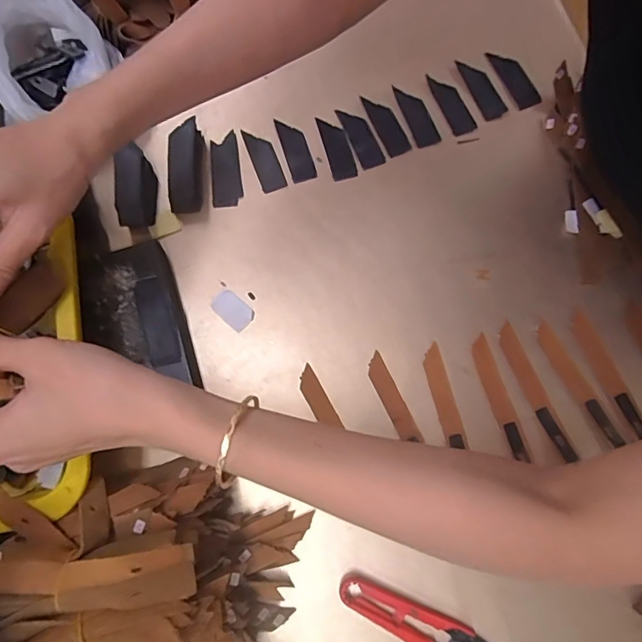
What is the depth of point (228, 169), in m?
0.424
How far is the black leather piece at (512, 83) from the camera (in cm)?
44.1
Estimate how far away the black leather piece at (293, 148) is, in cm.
42.8
